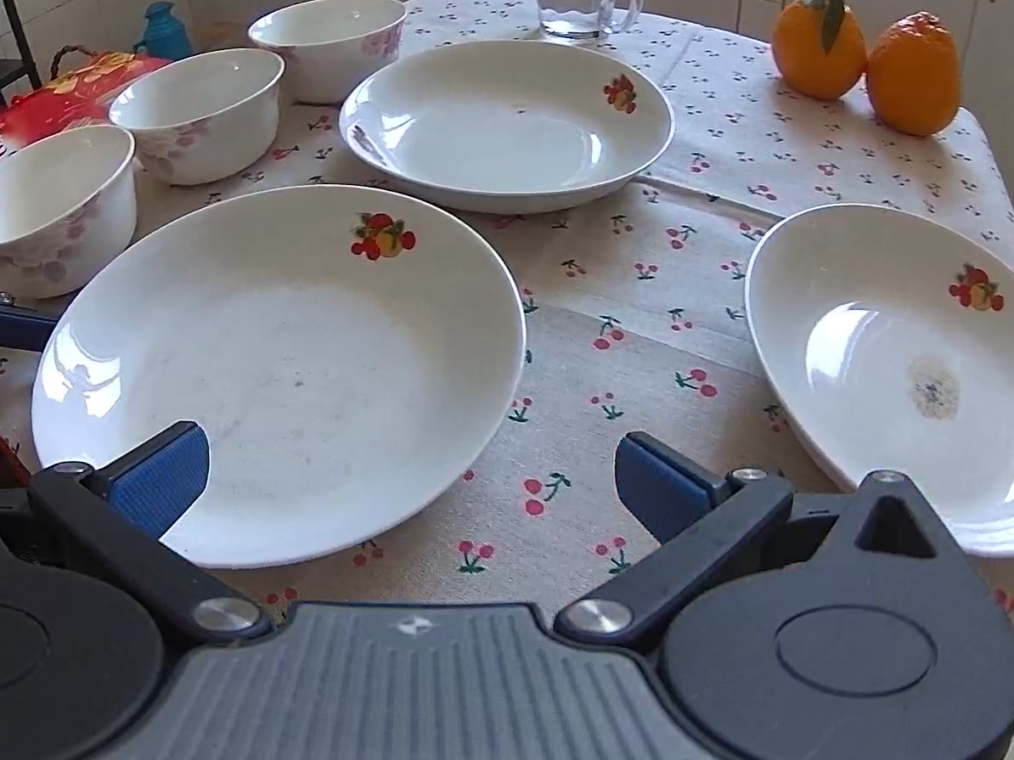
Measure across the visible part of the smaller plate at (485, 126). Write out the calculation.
True size ≈ 17.6 cm
Edges: (341, 127), (673, 127)
Size in pixels = 673 − 341 = 332 px
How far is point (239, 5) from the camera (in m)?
1.69
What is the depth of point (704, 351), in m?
0.23
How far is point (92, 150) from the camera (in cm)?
31.3
